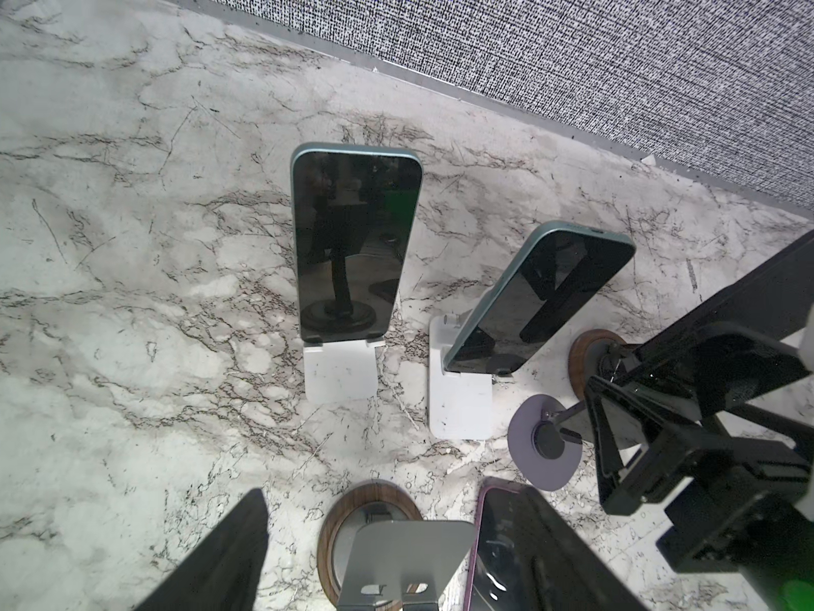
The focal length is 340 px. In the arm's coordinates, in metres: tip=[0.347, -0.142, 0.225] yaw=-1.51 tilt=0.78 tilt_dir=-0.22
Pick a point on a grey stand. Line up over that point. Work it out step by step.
Grey stand: pixel (402, 556)
Going straight down, the gripper lands at: (321, 442)
Offset right in the image ≈ 0.038 m
Offset up in the image ≈ -0.049 m
Image right, in the arm's axes = (cos(yaw), sin(yaw)) = (cos(-1.51), sin(-1.51)) = (0.061, -0.998)
Image up, in the arm's axes = (-sin(yaw), cos(yaw)) = (0.998, 0.061)
Move = offset right * image right + offset up * image up = 0.038 * (0.061, -0.998) + (-0.049) * (0.998, 0.061) = (-0.047, -0.041) m
Goal = tip + move = (0.347, -0.142) + (-0.047, -0.041) = (0.300, -0.183) m
Length of the move = sqrt((-0.047)^2 + (-0.041)^2) = 0.062 m
Lined up before moving (within 0.02 m)? 0.062 >= 0.02, so no
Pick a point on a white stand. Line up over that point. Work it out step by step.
White stand: pixel (341, 376)
Going straight down, the gripper lands at: (321, 442)
Offset right in the image ≈ 0.015 m
Offset up in the image ≈ 0.053 m
Image right, in the arm's axes = (cos(yaw), sin(yaw)) = (cos(-1.51), sin(-1.51)) = (0.061, -0.998)
Image up, in the arm's axes = (-sin(yaw), cos(yaw)) = (0.998, 0.061)
Move = offset right * image right + offset up * image up = 0.015 * (0.061, -0.998) + 0.053 * (0.998, 0.061) = (0.054, -0.012) m
Goal = tip + move = (0.347, -0.142) + (0.054, -0.012) = (0.401, -0.154) m
Length of the move = sqrt(0.054^2 + (-0.012)^2) = 0.055 m
Lined up before moving (within 0.02 m)? 0.055 >= 0.02, so no
